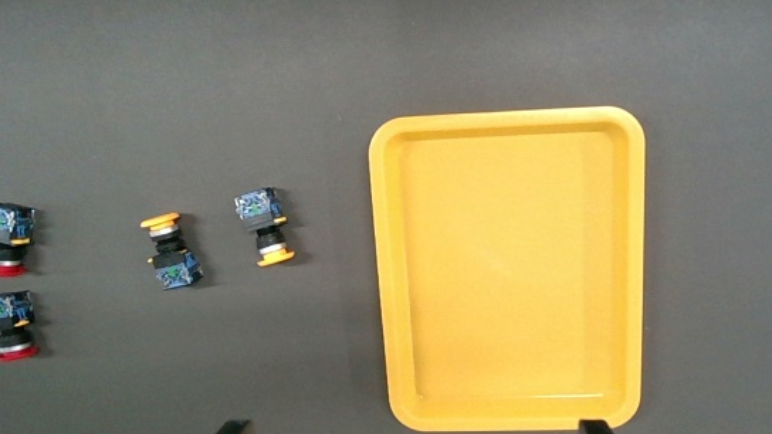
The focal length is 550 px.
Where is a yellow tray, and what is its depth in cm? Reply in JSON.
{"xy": [510, 212], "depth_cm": 56.7}
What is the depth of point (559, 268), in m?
0.574
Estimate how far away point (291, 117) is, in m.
0.569
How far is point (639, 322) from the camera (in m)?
0.554
